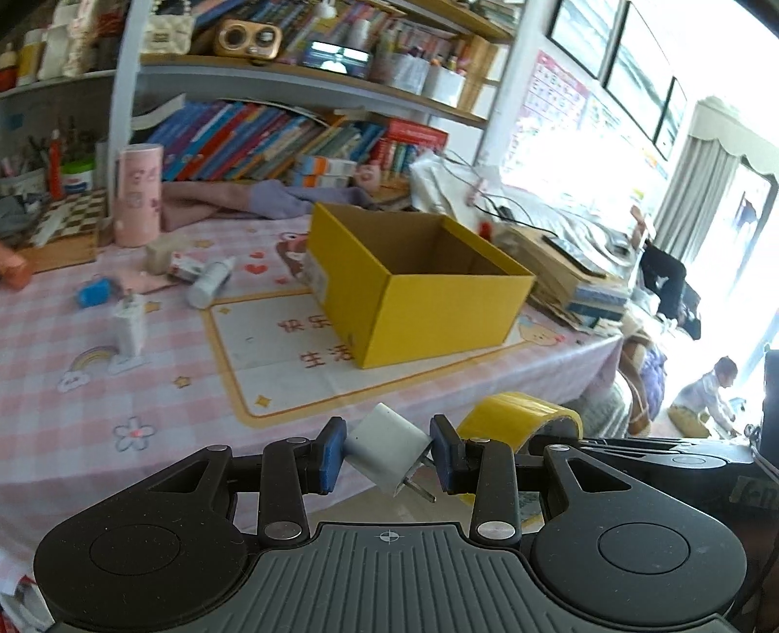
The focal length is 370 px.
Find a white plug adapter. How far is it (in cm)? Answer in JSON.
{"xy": [387, 447], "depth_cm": 12.4}
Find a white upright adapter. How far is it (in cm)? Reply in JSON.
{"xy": [129, 326], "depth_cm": 28.4}
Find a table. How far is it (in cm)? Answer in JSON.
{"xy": [161, 390], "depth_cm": 28.5}
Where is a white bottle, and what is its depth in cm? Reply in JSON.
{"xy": [211, 284], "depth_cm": 39.5}
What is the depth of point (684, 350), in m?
2.00
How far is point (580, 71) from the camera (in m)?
1.24
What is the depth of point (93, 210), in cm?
44.5
